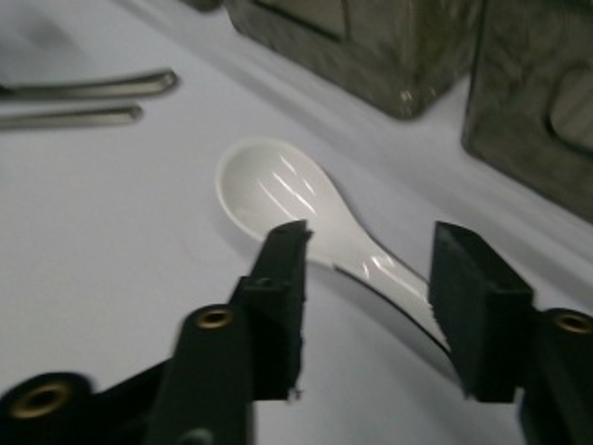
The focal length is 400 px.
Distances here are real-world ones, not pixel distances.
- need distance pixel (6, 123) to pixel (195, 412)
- 277 millimetres
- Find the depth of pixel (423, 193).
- 167 millimetres
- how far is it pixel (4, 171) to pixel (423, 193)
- 228 millimetres
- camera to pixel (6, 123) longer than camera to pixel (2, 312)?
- yes
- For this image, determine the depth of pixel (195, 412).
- 49 millimetres
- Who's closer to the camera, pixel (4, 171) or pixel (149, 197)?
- pixel (149, 197)
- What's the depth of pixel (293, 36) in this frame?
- 212 millimetres
